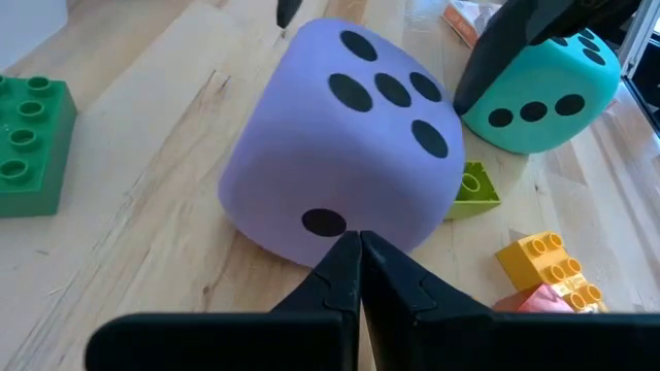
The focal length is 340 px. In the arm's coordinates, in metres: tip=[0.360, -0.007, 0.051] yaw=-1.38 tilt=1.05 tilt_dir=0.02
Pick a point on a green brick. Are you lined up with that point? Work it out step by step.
Green brick: pixel (37, 107)
Where the gripper would land if it went straight down: (318, 308)
Error right in the image ≈ -0.137 m
Error up in the image ≈ 0.066 m
Image right, in the arm's axes = (cos(yaw), sin(yaw)) = (cos(-1.38), sin(-1.38)) = (0.190, -0.982)
Image up, in the arm's axes = (-sin(yaw), cos(yaw)) = (0.982, 0.190)
Move = error right × image right + error up × image up = -0.137 × (0.190, -0.982) + 0.066 × (0.982, 0.190) = (0.039, 0.147) m
New position = tip + move = (0.360, -0.007) + (0.039, 0.147) = (0.399, 0.140) m
Distance to move = √(0.039² + 0.147²) = 0.152 m
Lined up (within 0.02 m)? 0.152 ≥ 0.02, so no
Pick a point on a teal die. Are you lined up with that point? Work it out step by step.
Teal die: pixel (551, 93)
Where the gripper would land if it went straight down: (318, 308)
Error right in the image ≈ 0.143 m
Error up in the image ≈ 0.137 m
Image right, in the arm's axes = (cos(yaw), sin(yaw)) = (cos(-1.38), sin(-1.38)) = (0.190, -0.982)
Image up, in the arm's axes = (-sin(yaw), cos(yaw)) = (0.982, 0.190)
Move = error right × image right + error up × image up = 0.143 × (0.190, -0.982) + 0.137 × (0.982, 0.190) = (0.162, -0.114) m
New position = tip + move = (0.360, -0.007) + (0.162, -0.114) = (0.522, -0.121) m
Distance to move = √(0.162² + (-0.114)²) = 0.198 m
Lined up (within 0.02 m)? 0.198 ≥ 0.02, so no
